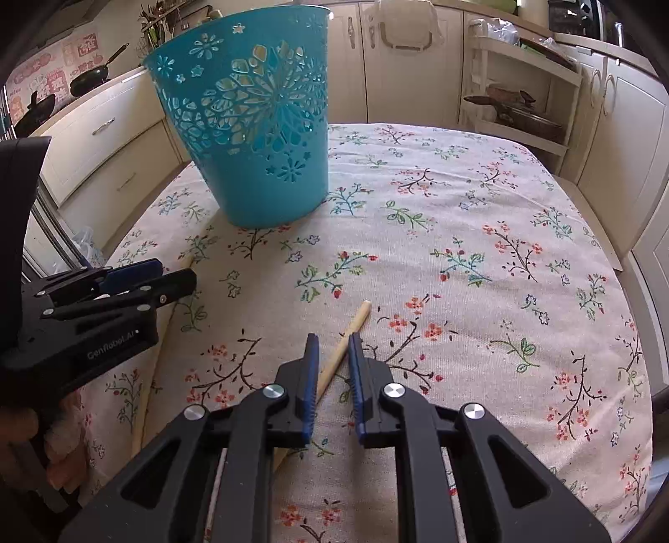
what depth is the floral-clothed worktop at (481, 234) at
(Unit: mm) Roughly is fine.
168
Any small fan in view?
No.
